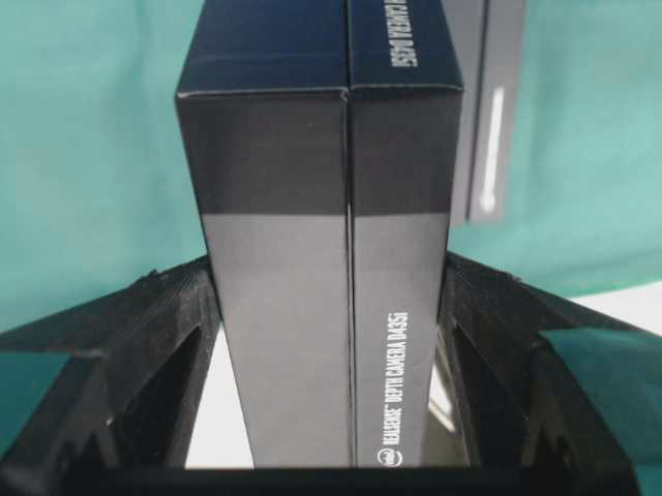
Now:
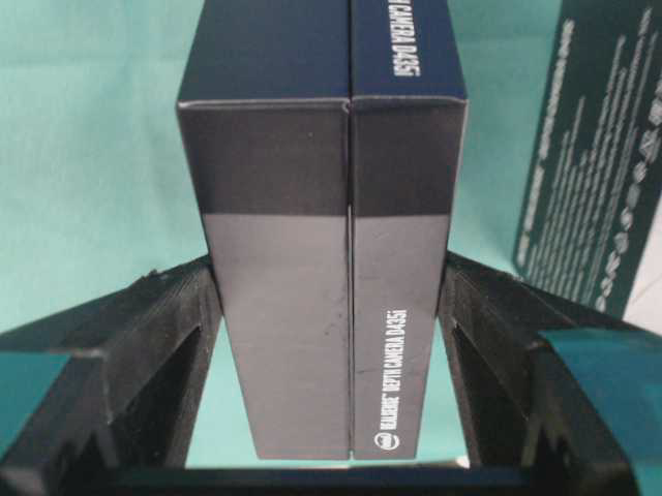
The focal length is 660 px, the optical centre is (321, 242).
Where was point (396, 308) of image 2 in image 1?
moved
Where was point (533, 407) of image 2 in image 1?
on the gripper
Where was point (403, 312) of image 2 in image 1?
moved
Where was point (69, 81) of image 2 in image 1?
[102, 65]
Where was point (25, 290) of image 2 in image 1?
[76, 201]
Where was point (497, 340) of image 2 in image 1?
on the gripper
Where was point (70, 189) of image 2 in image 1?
[104, 132]
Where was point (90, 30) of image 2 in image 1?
[114, 35]
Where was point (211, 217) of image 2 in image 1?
moved
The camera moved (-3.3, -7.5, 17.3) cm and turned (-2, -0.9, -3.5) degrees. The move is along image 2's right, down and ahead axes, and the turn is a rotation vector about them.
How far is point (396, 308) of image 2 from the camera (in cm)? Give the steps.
Same point in image 1: it moved, so can't triangulate
Depth by eye ≈ 15.1 cm
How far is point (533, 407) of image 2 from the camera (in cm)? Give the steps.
Same point in image 1: it moves with the camera, so can't triangulate
Depth by eye ≈ 10.3 cm
